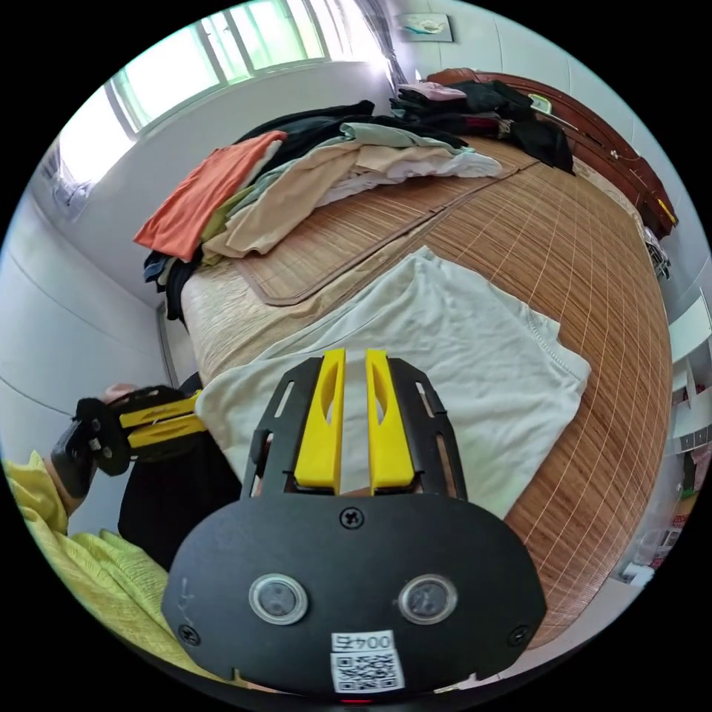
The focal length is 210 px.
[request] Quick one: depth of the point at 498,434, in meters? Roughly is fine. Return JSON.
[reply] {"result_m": 0.20}
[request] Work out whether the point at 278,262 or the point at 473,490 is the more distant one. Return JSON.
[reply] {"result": "point at 278,262"}
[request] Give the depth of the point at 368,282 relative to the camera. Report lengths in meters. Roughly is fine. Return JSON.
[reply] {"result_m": 0.31}
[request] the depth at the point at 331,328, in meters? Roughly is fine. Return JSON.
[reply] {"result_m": 0.25}
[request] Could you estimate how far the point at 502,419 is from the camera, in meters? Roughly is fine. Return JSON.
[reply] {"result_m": 0.21}
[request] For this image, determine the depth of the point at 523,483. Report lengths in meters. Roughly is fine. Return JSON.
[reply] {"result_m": 0.18}
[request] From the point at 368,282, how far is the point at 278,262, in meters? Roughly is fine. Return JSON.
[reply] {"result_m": 0.19}
